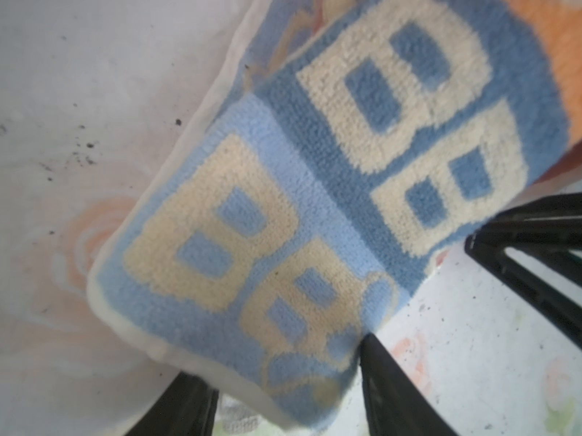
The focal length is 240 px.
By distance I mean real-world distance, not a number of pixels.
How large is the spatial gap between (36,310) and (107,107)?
0.223 ft

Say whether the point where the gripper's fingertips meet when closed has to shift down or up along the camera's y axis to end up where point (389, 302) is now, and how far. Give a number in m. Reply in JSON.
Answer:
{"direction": "up", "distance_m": 0.019}

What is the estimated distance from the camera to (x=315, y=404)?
3.54 inches

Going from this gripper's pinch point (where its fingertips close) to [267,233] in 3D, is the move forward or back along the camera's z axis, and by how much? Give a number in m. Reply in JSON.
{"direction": "back", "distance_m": 0.023}

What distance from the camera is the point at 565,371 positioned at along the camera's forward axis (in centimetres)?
19.5

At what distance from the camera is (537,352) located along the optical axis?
18.1 centimetres

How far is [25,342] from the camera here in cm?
8.2

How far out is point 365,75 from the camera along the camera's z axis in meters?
0.061

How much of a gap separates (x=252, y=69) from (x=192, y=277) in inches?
3.19

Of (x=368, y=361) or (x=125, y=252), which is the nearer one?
(x=125, y=252)

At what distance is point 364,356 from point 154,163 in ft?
0.336

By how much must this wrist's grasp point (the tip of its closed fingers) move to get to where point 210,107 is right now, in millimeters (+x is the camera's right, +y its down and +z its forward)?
(-32, -89, 0)

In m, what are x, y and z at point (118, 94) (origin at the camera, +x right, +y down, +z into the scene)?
(-0.061, -0.041, 0.086)

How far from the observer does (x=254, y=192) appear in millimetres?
67

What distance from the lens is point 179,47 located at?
0.299ft

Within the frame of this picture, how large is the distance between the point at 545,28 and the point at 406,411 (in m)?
0.095

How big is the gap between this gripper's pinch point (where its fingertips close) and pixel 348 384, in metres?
0.025

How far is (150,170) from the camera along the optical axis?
0.298 ft

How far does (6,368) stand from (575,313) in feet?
0.661

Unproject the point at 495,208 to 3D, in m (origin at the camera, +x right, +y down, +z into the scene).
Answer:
(0.065, -0.003, 0.077)

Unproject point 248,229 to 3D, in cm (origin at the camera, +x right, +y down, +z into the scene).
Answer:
(-1.2, 0.3, 7.0)

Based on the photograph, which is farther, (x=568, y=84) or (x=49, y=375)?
(x=49, y=375)

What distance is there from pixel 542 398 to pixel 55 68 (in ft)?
1.095

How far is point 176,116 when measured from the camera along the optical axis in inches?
3.64
